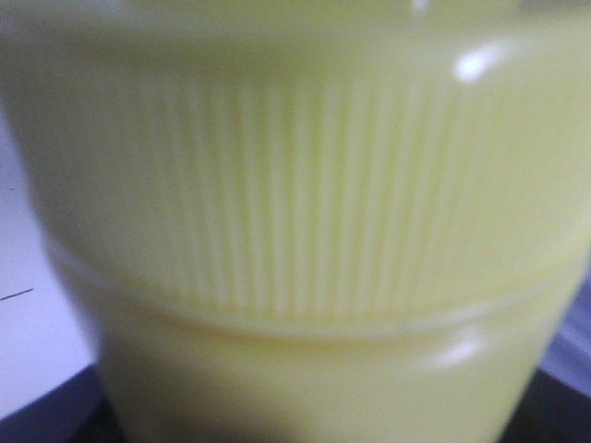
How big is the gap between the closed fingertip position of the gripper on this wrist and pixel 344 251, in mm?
25

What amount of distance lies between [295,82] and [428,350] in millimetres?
85

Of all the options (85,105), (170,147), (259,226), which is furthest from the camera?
(170,147)

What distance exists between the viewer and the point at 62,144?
0.412 feet

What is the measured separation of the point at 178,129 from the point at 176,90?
0.02 m

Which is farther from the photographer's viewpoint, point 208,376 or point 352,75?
point 352,75

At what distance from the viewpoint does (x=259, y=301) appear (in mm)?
95

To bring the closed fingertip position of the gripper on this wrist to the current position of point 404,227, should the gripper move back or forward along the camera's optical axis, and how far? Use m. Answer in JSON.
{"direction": "forward", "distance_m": 0.028}

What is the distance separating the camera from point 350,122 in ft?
0.45

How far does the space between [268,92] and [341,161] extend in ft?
0.10

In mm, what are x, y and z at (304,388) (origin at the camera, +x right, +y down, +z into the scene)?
(2, 24, 63)

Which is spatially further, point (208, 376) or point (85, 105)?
point (85, 105)

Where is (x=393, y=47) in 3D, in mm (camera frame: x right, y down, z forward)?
(38, -61, 172)

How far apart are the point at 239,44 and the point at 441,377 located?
11.0cm

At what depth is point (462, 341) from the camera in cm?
13.0

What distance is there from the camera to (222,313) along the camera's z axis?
0.10 m

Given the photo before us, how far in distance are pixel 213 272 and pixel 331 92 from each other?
0.07m

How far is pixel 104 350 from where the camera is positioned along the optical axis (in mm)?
67

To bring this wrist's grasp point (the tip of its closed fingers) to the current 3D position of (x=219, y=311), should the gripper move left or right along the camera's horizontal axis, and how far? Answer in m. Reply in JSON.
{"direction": "left", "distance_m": 0.019}

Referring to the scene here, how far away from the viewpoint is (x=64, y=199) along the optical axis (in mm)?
131

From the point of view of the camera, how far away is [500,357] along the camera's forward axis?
0.234 ft

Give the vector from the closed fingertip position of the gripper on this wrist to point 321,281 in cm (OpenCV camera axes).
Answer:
(0.5, -1.2, 1.5)

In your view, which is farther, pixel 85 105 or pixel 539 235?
pixel 539 235

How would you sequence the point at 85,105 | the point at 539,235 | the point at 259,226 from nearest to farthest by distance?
the point at 259,226, the point at 85,105, the point at 539,235

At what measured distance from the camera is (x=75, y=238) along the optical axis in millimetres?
125

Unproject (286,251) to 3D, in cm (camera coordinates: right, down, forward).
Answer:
(-0.1, 1.0, 10.7)

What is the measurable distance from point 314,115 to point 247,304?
5.8 cm
